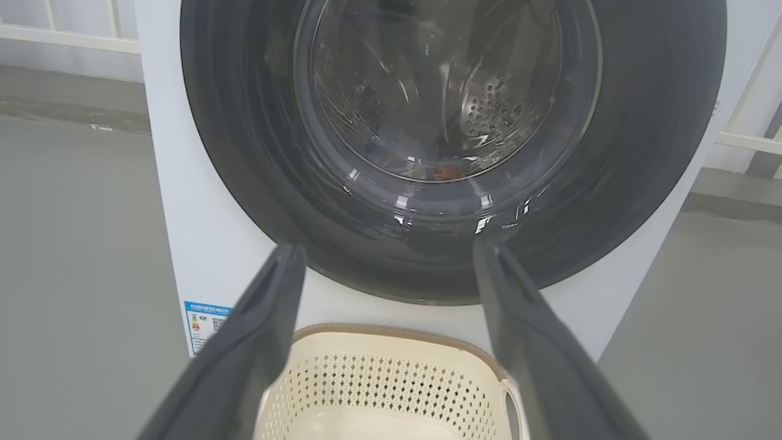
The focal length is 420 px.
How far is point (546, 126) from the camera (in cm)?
41.6
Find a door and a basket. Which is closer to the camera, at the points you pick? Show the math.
Door: pixel (237, 85), depth ≈ 37.9 cm
Basket: pixel (385, 390), depth ≈ 55.3 cm
Depths: 37.9 < 55.3
Closer: door
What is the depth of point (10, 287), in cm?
64.8
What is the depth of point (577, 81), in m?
0.388
